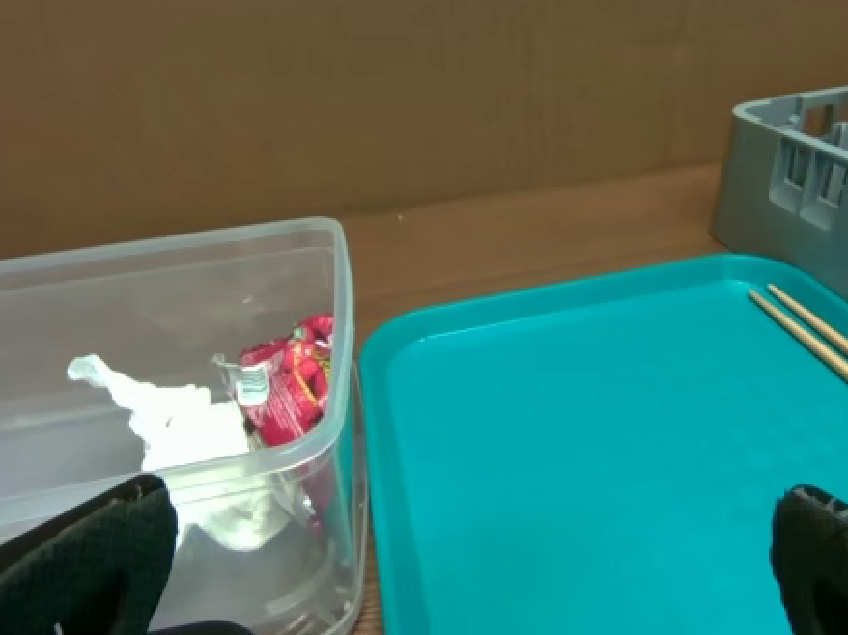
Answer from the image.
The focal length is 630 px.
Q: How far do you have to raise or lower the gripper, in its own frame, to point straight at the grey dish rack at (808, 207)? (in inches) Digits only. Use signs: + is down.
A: 2.4
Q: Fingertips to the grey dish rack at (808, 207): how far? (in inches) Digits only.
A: 15.7
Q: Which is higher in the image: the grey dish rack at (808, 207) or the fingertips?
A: the grey dish rack at (808, 207)
